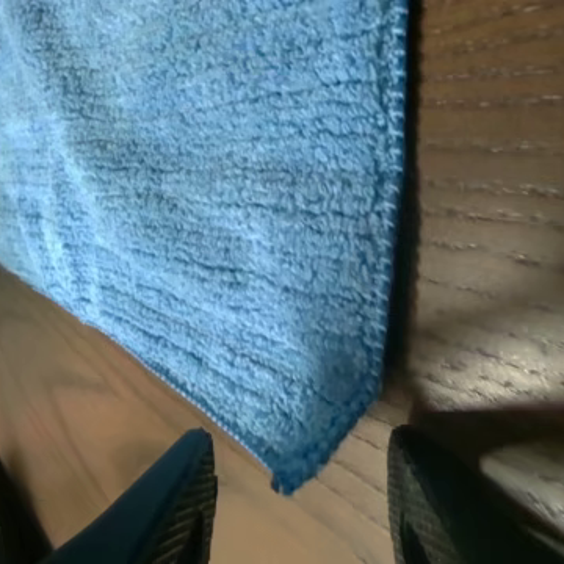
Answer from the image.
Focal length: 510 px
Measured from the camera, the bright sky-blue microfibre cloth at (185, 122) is 4.8 inches away.
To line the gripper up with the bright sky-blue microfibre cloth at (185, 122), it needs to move 1.1 inches left.
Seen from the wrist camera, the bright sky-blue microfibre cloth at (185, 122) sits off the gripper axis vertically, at 2.1 inches up.
